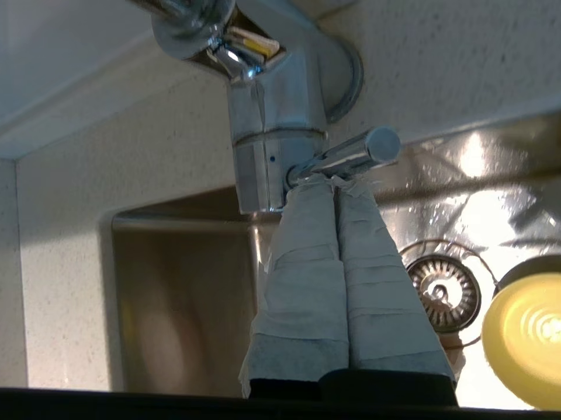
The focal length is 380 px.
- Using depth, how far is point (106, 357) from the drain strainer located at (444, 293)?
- 35.7 cm
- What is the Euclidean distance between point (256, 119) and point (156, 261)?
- 28.7 cm
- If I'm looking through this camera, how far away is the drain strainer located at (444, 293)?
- 39.3 cm
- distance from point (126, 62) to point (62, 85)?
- 7.3 cm
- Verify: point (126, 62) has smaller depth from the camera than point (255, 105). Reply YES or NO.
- NO
